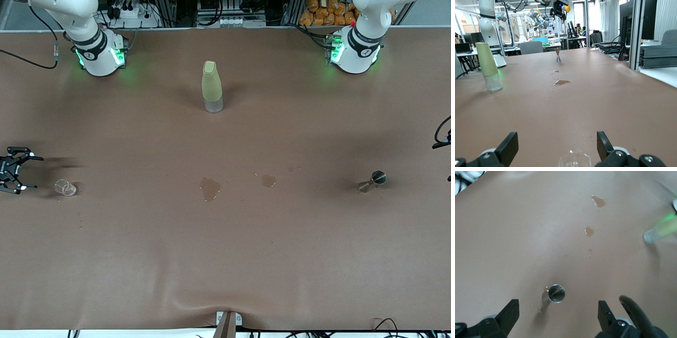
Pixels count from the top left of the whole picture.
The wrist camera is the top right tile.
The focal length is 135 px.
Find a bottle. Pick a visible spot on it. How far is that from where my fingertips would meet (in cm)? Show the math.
Where the fingertips would meet: at (558, 133), depth ≈ 16.4 cm
Bottle: at (488, 66), depth ≈ 62.2 cm
Forward = object depth - fingertip depth = 62.2 - 16.4 = 45.8 cm
Right of the fingertips ≈ -35.7 cm
Down from the fingertips ≈ -14.2 cm
Total distance = √(forward² + right² + down²) = √(45.8² + (-35.7)² + (-14.2)²) = 59.8 cm
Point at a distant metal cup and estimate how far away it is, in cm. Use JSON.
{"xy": [558, 55], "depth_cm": 123.5}
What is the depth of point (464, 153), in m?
0.320
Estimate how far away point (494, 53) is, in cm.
111.7
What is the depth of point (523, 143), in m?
0.332
